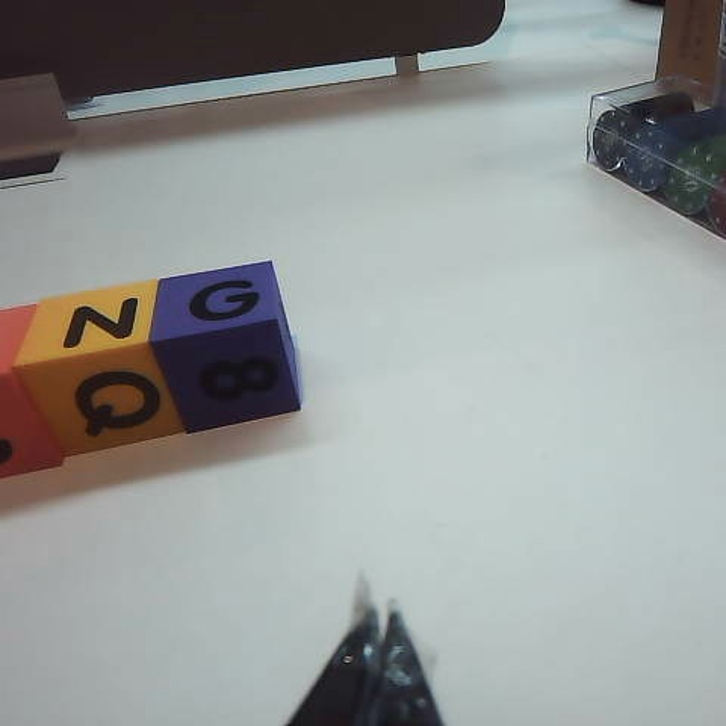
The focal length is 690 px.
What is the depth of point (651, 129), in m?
0.45
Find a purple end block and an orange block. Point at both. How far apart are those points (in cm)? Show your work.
Purple end block: at (221, 344), depth ≈ 28.2 cm
Orange block: at (3, 439), depth ≈ 28.3 cm
Difference in the image plane ≈ 9.7 cm
Depth difference = 28.3 - 28.2 = 0.1 cm
Straight-line distance = √(difference in the image plane² + depth difference²) = √(9.7² + 0.1²) = 9.7 cm
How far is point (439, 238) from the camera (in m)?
0.43
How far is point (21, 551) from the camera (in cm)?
26.1
